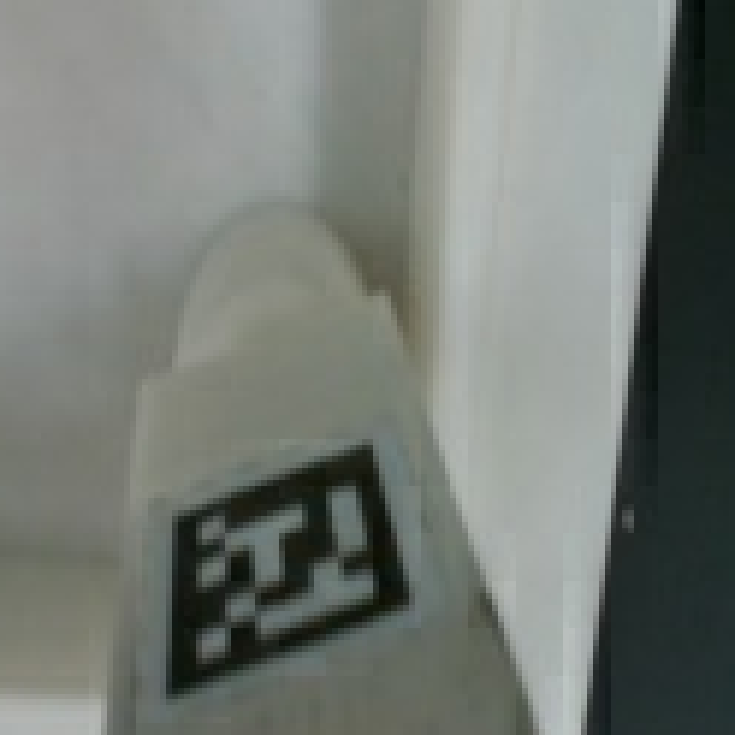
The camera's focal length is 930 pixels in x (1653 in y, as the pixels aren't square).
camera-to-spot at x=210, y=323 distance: 125 millimetres
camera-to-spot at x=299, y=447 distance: 96 millimetres
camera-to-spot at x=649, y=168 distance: 124 millimetres
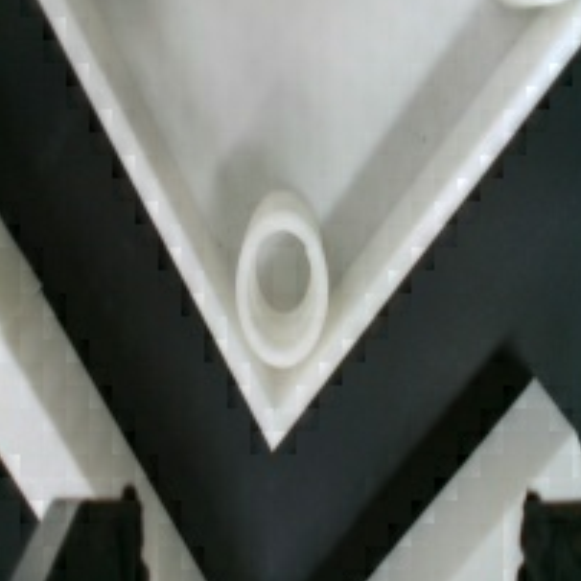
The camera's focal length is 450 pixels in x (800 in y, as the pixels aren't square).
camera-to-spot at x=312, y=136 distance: 177 millimetres
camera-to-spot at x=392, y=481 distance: 206 millimetres
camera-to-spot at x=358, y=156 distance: 179 millimetres
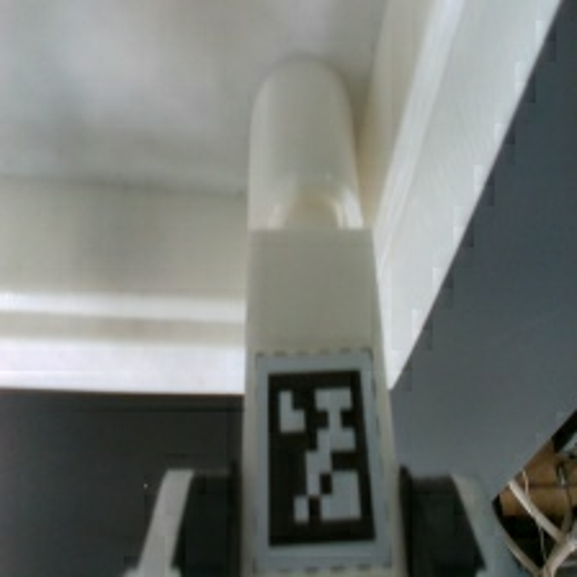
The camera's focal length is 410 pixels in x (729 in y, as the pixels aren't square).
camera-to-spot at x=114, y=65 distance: 121 millimetres
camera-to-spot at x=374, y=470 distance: 76 millimetres
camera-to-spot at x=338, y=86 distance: 127 millimetres
